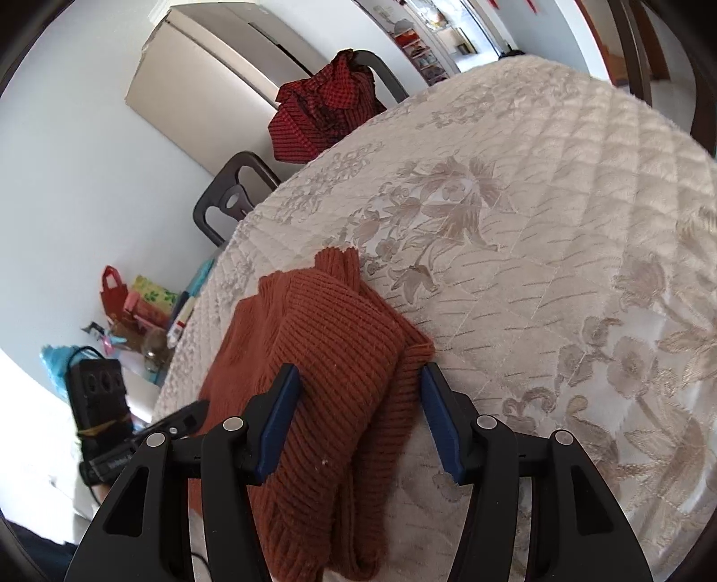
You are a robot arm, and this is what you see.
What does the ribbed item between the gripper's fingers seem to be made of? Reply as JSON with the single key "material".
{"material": "knitted fabric"}
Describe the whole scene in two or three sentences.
A black gripper with blue pads is positioned around a folded, rust-coloured ribbed garment on a quilted beige surface with a floral pattern. Beyond it are dark chairs, one with a red and black cloth draped over it, and a pale cabinet-like object against the wall. A pile of colourful items sits off to the left, and a bright doorway is visible in the background.
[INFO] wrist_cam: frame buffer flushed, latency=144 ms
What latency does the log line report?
144 ms
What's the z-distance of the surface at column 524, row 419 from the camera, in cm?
8.7 centimetres
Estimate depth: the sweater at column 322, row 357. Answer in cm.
12.9 centimetres
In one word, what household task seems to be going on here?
Folding
